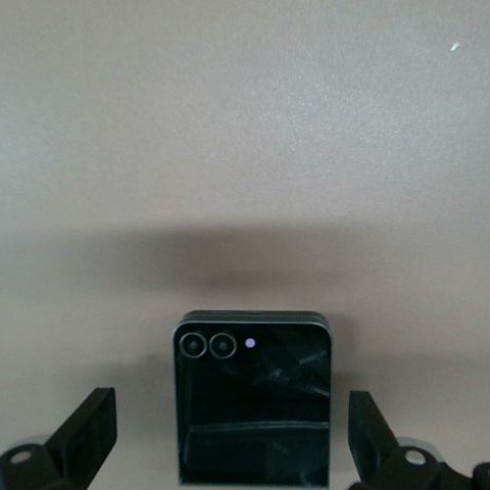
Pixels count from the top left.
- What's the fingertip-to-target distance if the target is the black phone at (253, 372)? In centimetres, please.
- roughly 1.6 cm
